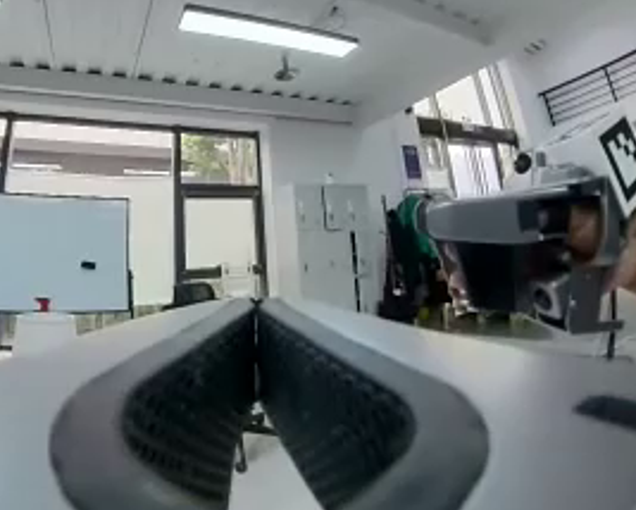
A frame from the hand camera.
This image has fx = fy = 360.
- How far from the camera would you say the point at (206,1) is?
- 187cm
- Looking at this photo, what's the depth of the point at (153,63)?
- 260cm
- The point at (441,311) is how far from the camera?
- 445cm
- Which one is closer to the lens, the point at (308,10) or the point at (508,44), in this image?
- the point at (308,10)
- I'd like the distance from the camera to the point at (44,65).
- 226cm
